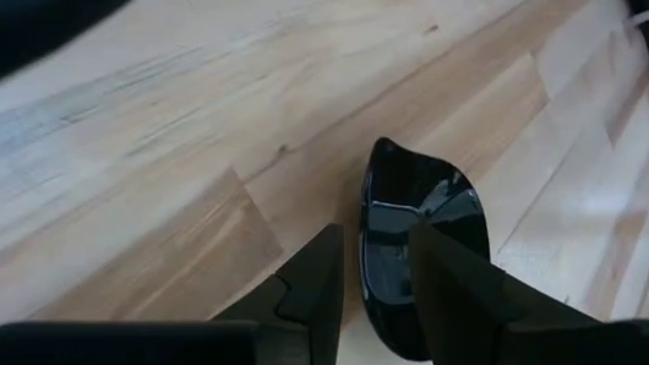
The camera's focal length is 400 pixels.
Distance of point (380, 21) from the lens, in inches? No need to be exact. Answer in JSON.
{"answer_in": 8}

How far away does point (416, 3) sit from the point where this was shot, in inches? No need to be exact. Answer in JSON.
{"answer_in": 9}

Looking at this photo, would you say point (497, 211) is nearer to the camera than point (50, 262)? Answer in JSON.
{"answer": false}

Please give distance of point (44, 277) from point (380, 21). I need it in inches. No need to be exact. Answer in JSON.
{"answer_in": 7}

